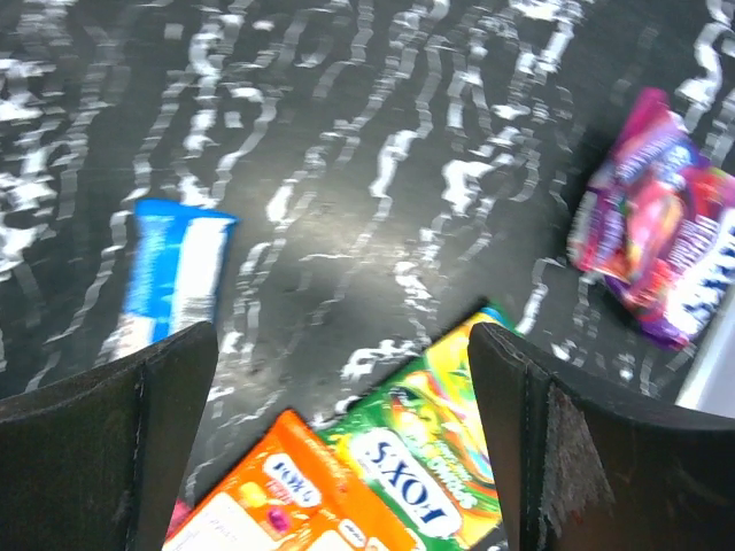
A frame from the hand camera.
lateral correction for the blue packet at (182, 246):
10.7cm to the left
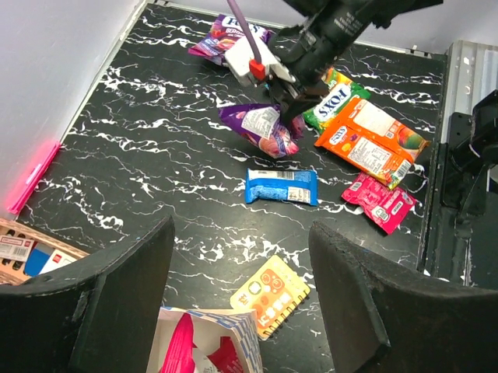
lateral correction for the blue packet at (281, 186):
6.6cm to the right
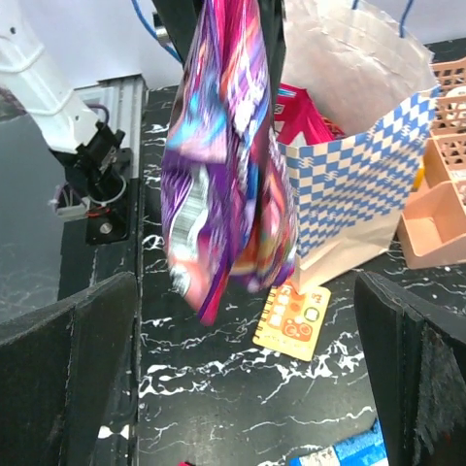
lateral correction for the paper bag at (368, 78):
13.9cm to the right
